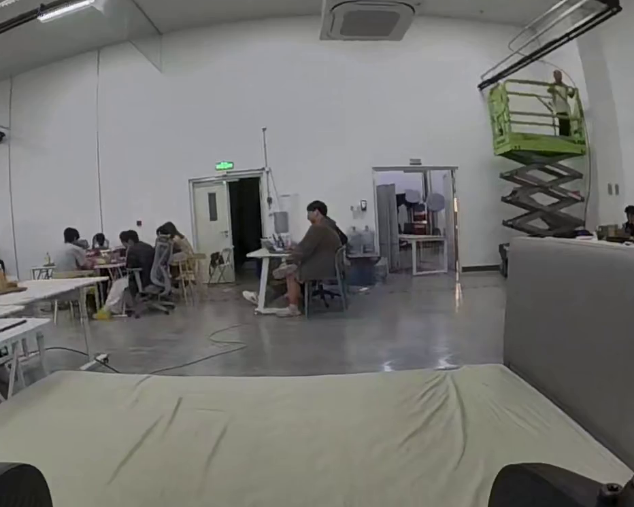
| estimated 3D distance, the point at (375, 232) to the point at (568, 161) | 4.05 m. |
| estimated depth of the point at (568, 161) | 6.29 m. |
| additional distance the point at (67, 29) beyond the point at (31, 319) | 4.08 m. |
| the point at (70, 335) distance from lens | 3.80 m. |
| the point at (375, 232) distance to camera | 7.25 m. |
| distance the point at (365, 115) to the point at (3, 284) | 6.51 m. |
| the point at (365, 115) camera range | 7.10 m. |
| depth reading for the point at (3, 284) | 2.29 m. |
